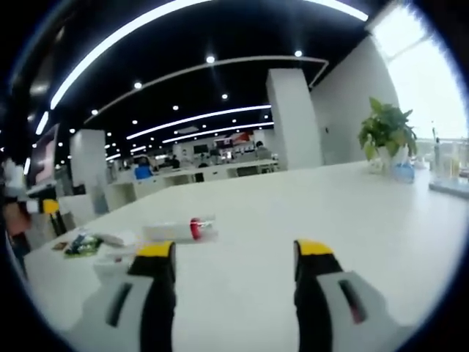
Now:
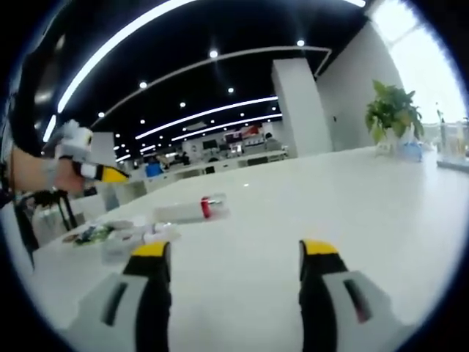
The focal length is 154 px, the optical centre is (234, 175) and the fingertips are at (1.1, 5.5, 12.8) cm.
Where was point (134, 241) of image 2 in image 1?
[125, 263]
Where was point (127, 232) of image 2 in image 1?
[118, 251]
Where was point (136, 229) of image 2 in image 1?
[126, 249]
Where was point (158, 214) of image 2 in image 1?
[148, 233]
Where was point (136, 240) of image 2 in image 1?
[127, 264]
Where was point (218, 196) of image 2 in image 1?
[207, 219]
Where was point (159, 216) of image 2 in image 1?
[149, 235]
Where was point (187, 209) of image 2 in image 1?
[176, 230]
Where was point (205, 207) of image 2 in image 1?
[194, 229]
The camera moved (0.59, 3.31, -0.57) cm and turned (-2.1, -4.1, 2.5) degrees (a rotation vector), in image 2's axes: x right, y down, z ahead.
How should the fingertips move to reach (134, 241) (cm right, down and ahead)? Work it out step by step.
Same point in image 1: (125, 263)
Lens distortion: too large to triangulate
Estimated depth ≈ 16.6 cm
Right of the camera ≈ -14.0 cm
Down from the camera ≈ 9.3 cm
Offset = (right, down, depth) − fingertips = (-14.0, 9.3, 16.6) − (1.1, 5.5, 12.8) = (-15.1, 3.8, 3.8) cm
Between the fingers? no
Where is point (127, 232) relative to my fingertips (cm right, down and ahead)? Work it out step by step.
Same point in image 1: (118, 251)
Lens distortion: too large to triangulate
Estimated depth ≈ 20.2 cm
Right of the camera ≈ -18.2 cm
Down from the camera ≈ 9.7 cm
Offset = (right, down, depth) − fingertips = (-18.2, 9.7, 20.2) − (1.1, 5.5, 12.8) = (-19.3, 4.2, 7.4) cm
Between the fingers? no
